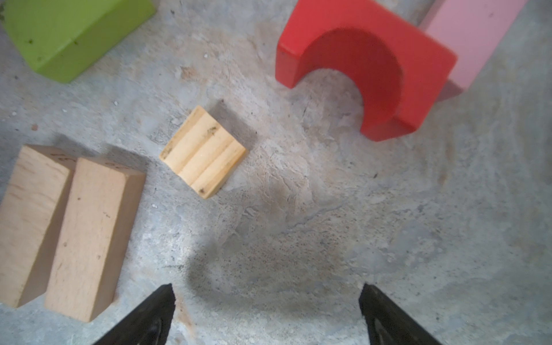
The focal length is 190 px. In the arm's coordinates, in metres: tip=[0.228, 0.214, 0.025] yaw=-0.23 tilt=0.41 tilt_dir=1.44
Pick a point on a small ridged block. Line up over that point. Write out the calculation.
Small ridged block: pixel (203, 151)
Going straight down, the gripper lands at: (265, 279)
Error right in the image ≈ -0.028 m
Error up in the image ≈ 0.065 m
Image right, in the arm's axes = (cos(yaw), sin(yaw)) = (cos(-0.23), sin(-0.23)) = (0.974, -0.228)
Image up, in the arm's axes = (-sin(yaw), cos(yaw)) = (0.228, 0.974)
Move = error right * image right + error up * image up = -0.028 * (0.974, -0.228) + 0.065 * (0.228, 0.974) = (-0.012, 0.070) m
New position = tip + move = (0.228, 0.214) + (-0.012, 0.070) = (0.216, 0.284) m
Distance to move = sqrt((-0.012)^2 + 0.070^2) = 0.071 m
Lined up before moving (within 0.02 m)? 0.071 >= 0.02, so no
